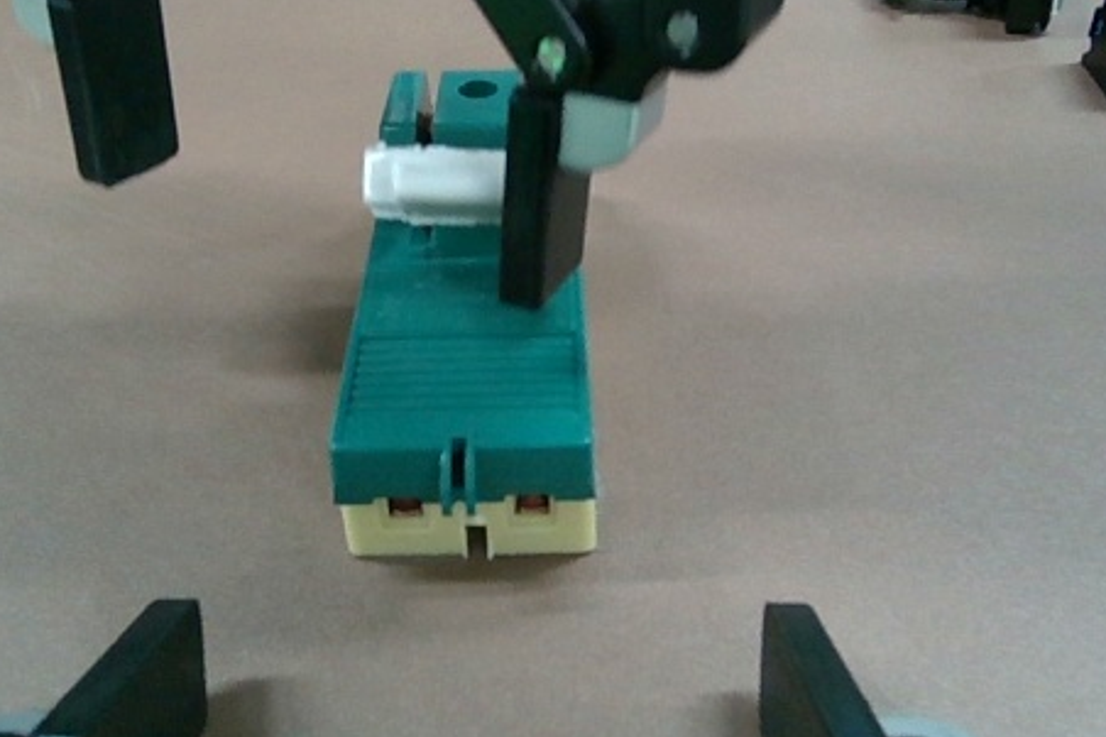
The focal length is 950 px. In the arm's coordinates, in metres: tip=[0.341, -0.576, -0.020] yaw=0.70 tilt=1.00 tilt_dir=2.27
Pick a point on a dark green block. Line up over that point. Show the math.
Dark green block: pixel (463, 366)
Where the gripper would land: (484, 660)
Offset right in the image: about -0.003 m
Offset up in the image: about 0.031 m
Image right, in the arm's axes = (cos(yaw), sin(yaw)) = (cos(0.70), sin(0.70)) = (0.765, 0.644)
Image up, in the arm's axes = (-sin(yaw), cos(yaw)) = (-0.644, 0.765)
Move = offset right * image right + offset up * image up = -0.003 * (0.765, 0.644) + 0.031 * (-0.644, 0.765) = (-0.022, 0.022) m
New position = tip + move = (0.341, -0.576) + (-0.022, 0.022) = (0.319, -0.554) m
Distance to move = sqrt((-0.022)^2 + 0.022^2) = 0.031 m
Lined up already (within 0.02 m)? 0.031 >= 0.02, so no
